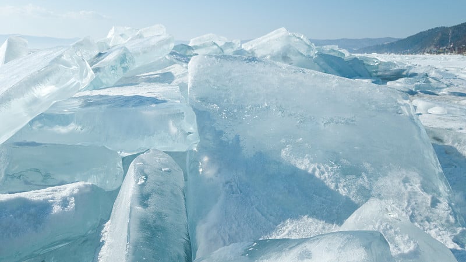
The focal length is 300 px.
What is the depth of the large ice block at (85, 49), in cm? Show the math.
Endpoints: (77, 40), (94, 57)
Actual size ≈ 19.9 cm
Size in pixels = √((94 - 77)² + (57 - 40)²) = 24 px
Distance from the camera = focal length · actual size / size in pixels = 300 · 19.9 / 24 = 248.8 cm
